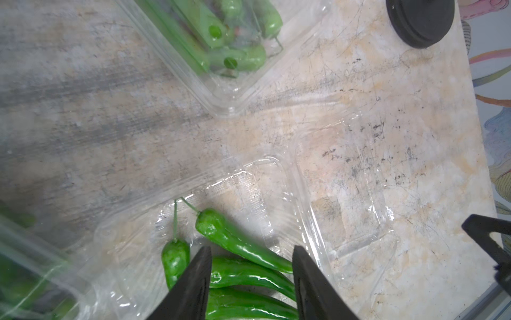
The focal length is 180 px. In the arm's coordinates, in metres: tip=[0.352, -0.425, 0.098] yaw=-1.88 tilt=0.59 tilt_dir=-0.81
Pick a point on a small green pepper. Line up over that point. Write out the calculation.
Small green pepper: pixel (233, 271)
Where the gripper would land: (231, 222)
Gap right in the image ≈ 0.001 m
Gap up in the image ≈ -0.036 m
Image right, in the arm's axes = (cos(yaw), sin(yaw)) = (cos(-1.88), sin(-1.88)) = (-0.304, -0.953)
Image up, in the arm's axes = (-sin(yaw), cos(yaw)) = (0.953, -0.304)
Move = gap right * image right + gap up * image up = 0.001 * (-0.304, -0.953) + (-0.036) * (0.953, -0.304) = (-0.035, 0.010) m
New position = tip + move = (0.352, -0.425) + (-0.035, 0.010) = (0.317, -0.415) m
Distance to move = sqrt((-0.035)^2 + 0.010^2) = 0.036 m
Already lined up (within 0.02 m)? 0.036 >= 0.02, so no
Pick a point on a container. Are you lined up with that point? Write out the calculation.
Container: pixel (259, 184)
Where the gripper would land: (231, 222)
Gap right in the image ≈ 0.032 m
Gap up in the image ≈ 0.027 m
Image right, in the arm's axes = (cos(yaw), sin(yaw)) = (cos(-1.88), sin(-1.88)) = (-0.304, -0.953)
Image up, in the arm's axes = (-sin(yaw), cos(yaw)) = (0.953, -0.304)
Move = gap right * image right + gap up * image up = 0.032 * (-0.304, -0.953) + 0.027 * (0.953, -0.304) = (0.016, -0.039) m
New position = tip + move = (0.352, -0.425) + (0.016, -0.039) = (0.368, -0.464) m
Distance to move = sqrt(0.016^2 + (-0.039)^2) = 0.042 m
Lined up (within 0.02 m)? 0.042 >= 0.02, so no
